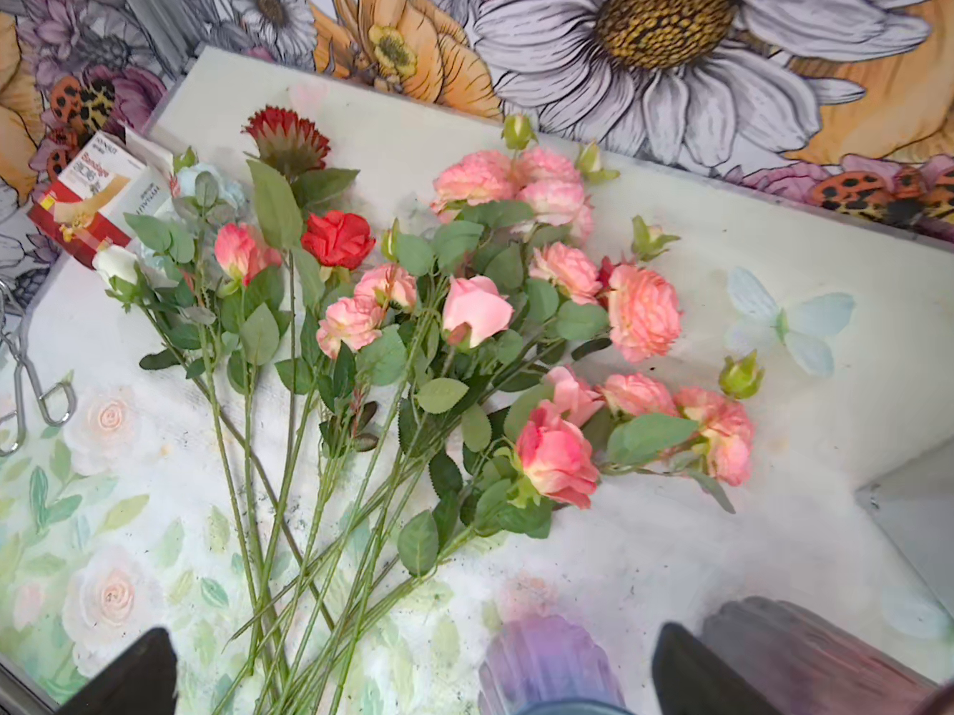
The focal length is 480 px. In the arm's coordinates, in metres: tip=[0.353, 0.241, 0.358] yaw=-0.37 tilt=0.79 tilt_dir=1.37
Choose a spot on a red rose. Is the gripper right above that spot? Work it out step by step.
Red rose: at (340, 242)
Where the gripper would land: (483, 563)
Offset right in the picture ≈ -0.131 m
Offset up in the picture ≈ 0.289 m
Picture right, in the arm's axes = (cos(yaw), sin(yaw)) = (cos(-0.37), sin(-0.37)) = (0.932, -0.362)
Picture up, in the arm's axes = (-sin(yaw), cos(yaw)) = (0.362, 0.932)
Move = offset right × picture right + offset up × picture up = -0.131 × (0.932, -0.362) + 0.289 × (0.362, 0.932) = (-0.017, 0.317) m
New position = tip + move = (0.353, 0.241) + (-0.017, 0.317) = (0.336, 0.558) m
Length of the move = √((-0.017)² + 0.317²) = 0.317 m
Lined up (within 0.02 m)? 0.317 ≥ 0.02, so no
